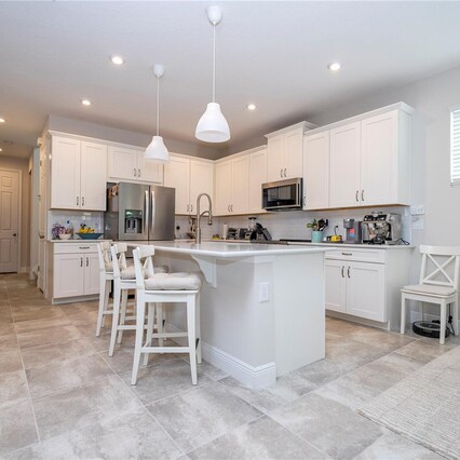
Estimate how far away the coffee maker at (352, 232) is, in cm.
401.2
